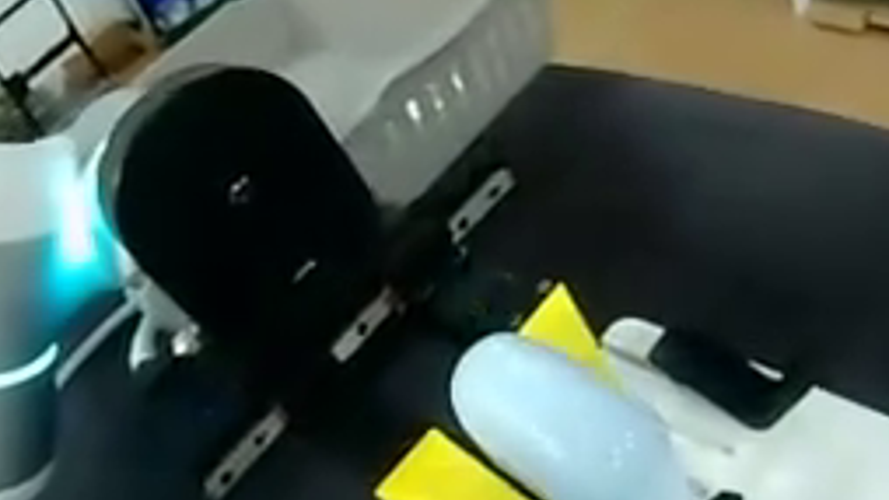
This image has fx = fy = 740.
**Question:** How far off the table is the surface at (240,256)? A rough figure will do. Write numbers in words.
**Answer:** Fourteen centimetres.

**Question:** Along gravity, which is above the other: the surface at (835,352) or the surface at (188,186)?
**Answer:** The surface at (188,186).

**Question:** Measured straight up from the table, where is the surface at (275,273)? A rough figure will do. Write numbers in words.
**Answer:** Thirteen centimetres.

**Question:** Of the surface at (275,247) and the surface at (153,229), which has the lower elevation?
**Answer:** The surface at (275,247).

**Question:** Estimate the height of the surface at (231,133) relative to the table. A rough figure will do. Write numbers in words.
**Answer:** Seventeen centimetres.

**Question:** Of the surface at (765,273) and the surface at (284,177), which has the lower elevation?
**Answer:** The surface at (765,273).

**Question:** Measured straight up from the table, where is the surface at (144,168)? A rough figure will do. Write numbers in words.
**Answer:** Eighteen centimetres.

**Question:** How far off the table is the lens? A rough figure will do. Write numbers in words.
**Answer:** Twenty-five centimetres.

